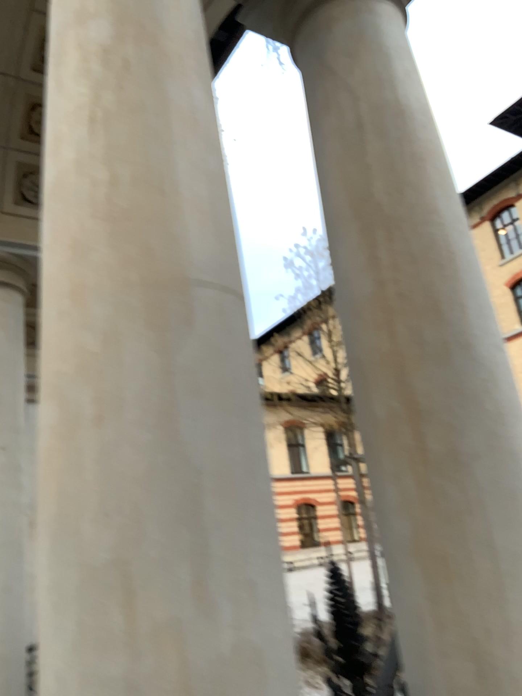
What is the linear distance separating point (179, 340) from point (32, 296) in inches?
105

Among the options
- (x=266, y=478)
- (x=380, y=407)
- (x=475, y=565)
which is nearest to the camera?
(x=266, y=478)

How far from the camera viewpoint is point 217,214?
1058 mm

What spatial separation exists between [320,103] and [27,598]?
2424mm

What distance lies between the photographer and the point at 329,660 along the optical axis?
3.62 ft

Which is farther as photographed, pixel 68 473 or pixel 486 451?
pixel 486 451

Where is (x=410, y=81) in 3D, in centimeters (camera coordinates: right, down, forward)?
(42, -72, 161)

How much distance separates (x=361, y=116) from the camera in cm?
156

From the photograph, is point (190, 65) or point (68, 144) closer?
point (68, 144)

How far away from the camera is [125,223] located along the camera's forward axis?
976 millimetres

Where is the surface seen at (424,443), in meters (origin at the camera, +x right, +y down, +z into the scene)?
(0.36, 0.22, 1.26)

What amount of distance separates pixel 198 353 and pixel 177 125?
0.46 m

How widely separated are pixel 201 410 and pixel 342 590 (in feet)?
1.61

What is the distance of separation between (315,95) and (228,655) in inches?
58.3

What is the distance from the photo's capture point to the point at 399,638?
1271 mm

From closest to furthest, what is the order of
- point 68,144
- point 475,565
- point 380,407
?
point 68,144 < point 475,565 < point 380,407

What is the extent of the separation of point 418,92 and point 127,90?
89 centimetres

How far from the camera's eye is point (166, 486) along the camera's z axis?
32.6 inches

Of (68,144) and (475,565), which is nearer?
(68,144)

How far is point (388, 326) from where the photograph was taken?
1376mm

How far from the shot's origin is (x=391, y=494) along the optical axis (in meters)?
1.30

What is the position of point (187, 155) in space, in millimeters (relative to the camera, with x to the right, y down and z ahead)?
(-132, -339, 1068)

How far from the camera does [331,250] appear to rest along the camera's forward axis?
1.56 m
